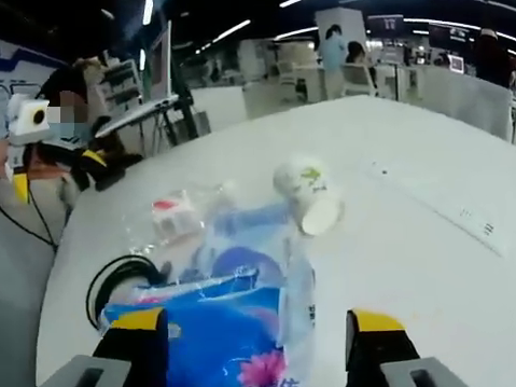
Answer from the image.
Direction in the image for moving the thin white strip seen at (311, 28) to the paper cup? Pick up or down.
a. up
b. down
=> b
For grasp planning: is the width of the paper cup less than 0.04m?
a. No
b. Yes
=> a
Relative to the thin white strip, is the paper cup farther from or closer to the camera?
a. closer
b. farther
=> a
